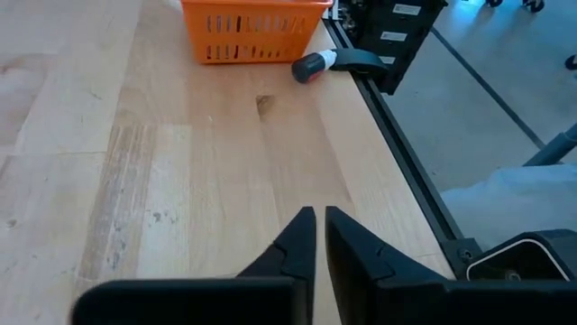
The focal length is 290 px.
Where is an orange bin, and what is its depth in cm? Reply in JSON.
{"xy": [243, 31], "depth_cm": 21.6}
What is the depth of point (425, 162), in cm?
142.4
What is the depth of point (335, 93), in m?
0.245
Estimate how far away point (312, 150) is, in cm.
20.0
